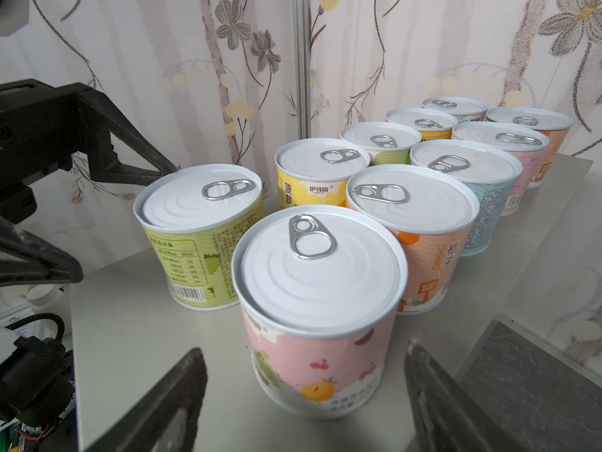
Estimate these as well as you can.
### What is the full left/right, up/down, forward/back move of the jaws toward the pink can at pixel (321, 266) (centimeters)?
right by 0.9, up by 2.0, forward by 2.9

### What is the full left/right, up/down, forward/back move of the jaws toward the silver-lidded can at pixel (195, 209) (centimeters)?
left by 6.1, up by 2.5, forward by 7.3

